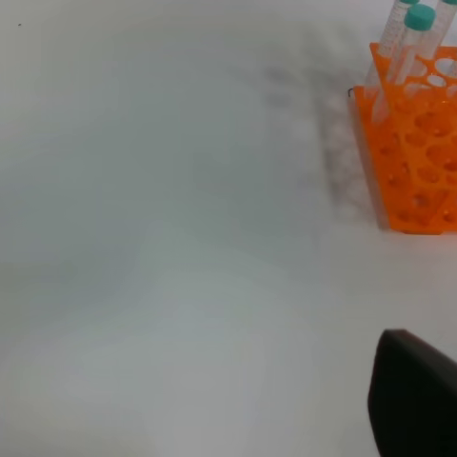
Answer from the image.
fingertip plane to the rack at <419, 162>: 34.0 centimeters
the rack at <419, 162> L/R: right
